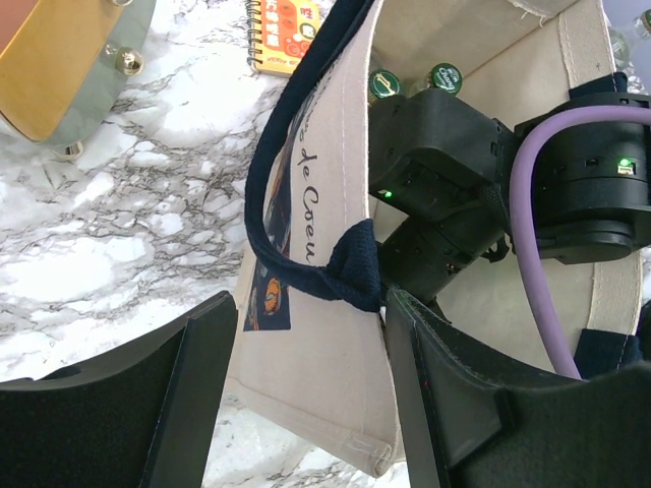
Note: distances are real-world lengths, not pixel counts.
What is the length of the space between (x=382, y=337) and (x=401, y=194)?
0.10m

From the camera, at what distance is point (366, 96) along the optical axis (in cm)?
16.1

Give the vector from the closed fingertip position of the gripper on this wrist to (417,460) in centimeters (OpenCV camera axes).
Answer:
(2.9, 3.5, -5.0)

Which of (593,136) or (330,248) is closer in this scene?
(330,248)

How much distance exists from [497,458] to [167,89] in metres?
0.44

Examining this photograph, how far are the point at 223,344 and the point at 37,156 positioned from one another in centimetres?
34.1

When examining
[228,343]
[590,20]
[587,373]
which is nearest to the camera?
[228,343]

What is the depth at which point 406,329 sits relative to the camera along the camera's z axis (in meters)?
0.11

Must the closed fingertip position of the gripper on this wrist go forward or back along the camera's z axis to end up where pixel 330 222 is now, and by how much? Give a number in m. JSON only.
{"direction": "forward", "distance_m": 0.025}

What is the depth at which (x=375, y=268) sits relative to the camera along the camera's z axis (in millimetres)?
152

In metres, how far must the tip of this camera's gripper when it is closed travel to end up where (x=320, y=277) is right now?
0.02

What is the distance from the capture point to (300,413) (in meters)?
0.21

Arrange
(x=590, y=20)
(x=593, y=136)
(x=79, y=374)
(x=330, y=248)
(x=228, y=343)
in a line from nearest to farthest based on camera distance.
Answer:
(x=79, y=374), (x=228, y=343), (x=330, y=248), (x=593, y=136), (x=590, y=20)

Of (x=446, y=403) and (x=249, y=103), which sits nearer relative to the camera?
(x=446, y=403)

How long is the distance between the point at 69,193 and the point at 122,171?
0.161ft

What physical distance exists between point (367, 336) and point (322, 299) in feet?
0.09

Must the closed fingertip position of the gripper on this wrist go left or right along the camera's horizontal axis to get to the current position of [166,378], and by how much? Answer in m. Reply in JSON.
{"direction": "left", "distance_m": 0.027}

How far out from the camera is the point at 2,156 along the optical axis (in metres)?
0.34

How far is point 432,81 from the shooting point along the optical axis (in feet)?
1.00

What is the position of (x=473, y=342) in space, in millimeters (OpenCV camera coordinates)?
(34, 22, 93)

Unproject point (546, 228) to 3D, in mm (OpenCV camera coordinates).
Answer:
(115, -11, 210)

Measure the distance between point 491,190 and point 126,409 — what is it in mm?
191

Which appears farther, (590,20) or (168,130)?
(168,130)

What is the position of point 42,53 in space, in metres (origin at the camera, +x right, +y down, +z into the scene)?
(-0.169, -0.116, 0.232)

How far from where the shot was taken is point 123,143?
15.01 inches

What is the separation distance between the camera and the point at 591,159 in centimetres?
19.2

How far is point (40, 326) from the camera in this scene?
1.084 feet
